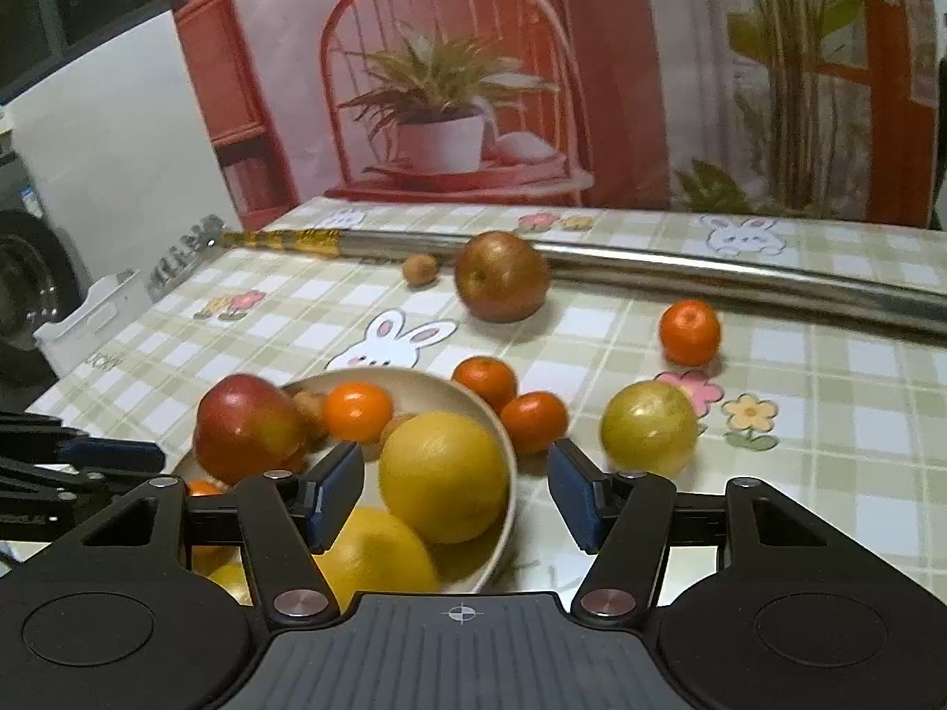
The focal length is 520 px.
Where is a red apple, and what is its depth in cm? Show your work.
Pixel: (501, 272)
Opposite edges: (454, 277), (548, 277)
Span in the image = 548 - 454 = 94 px
Physical span ≈ 6.5 cm
Depth = focal length * physical span / span in the image = 520 * 6.5 / 94 = 36.0 cm
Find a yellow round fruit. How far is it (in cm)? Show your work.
Pixel: (443, 471)
Opposite edges: (396, 429), (491, 524)
Span in the image = sqrt((491 - 396)^2 + (524 - 429)^2) = 134 px
Physical span ≈ 5.5 cm
Depth = focal length * physical span / span in the image = 520 * 5.5 / 134 = 21.3 cm
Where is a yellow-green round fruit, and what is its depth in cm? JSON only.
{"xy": [648, 427], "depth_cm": 21.7}
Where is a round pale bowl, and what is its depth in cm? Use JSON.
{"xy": [466, 566], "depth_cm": 21.1}
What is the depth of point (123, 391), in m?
0.416
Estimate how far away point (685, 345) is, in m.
0.279
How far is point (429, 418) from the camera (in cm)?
21.2
